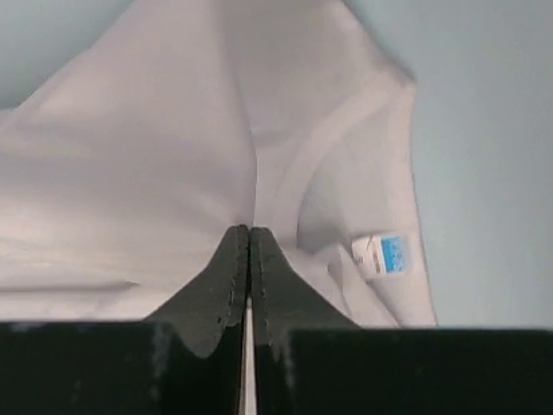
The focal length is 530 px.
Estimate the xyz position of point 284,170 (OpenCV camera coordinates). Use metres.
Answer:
(0.004, -0.020, 0.285)

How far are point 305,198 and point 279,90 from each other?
0.063 m

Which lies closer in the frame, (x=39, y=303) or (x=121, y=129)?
(x=121, y=129)

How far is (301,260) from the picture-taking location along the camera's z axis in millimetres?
295

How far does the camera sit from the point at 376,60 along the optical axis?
25.2cm

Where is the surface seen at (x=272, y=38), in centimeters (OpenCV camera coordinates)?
(-0.2, -8.0, 24.4)

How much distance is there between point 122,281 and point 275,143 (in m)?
0.125

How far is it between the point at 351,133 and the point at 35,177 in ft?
0.538

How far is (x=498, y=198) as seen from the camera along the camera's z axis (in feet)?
0.886

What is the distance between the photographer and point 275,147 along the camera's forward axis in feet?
0.920

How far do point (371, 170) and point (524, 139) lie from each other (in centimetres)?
7.4

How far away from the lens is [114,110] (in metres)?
0.246

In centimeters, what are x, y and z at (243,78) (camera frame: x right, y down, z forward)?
(-1.7, -6.3, 25.4)

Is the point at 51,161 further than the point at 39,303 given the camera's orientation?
No

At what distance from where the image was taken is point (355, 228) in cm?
29.0

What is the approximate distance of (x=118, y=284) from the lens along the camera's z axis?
1.035ft

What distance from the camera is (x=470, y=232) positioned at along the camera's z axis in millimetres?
280

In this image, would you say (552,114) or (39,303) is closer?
(552,114)

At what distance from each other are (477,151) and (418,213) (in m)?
0.043

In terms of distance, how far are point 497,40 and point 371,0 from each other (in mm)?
61

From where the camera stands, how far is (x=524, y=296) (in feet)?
0.944
